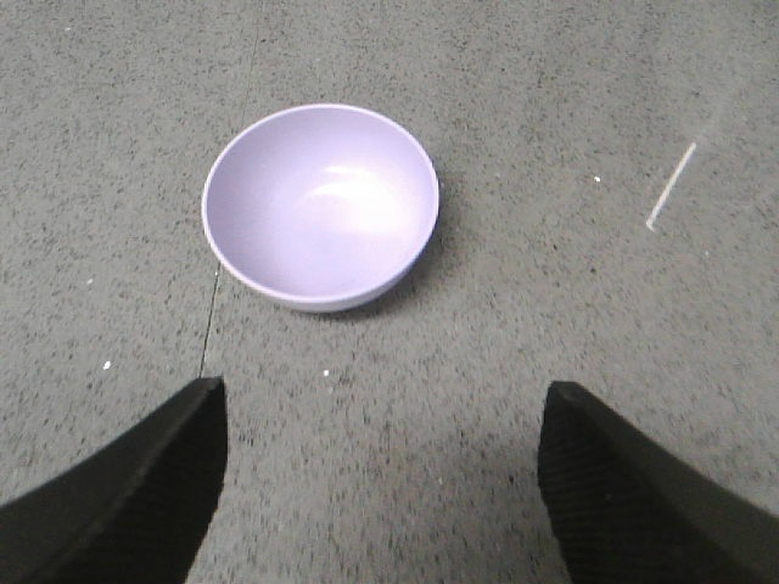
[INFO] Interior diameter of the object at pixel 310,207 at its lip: 126 mm
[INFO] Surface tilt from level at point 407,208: 60 degrees
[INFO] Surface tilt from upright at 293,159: 34 degrees
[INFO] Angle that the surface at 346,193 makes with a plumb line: 65 degrees
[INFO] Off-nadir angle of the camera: 27 degrees
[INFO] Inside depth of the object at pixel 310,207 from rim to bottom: 48 mm
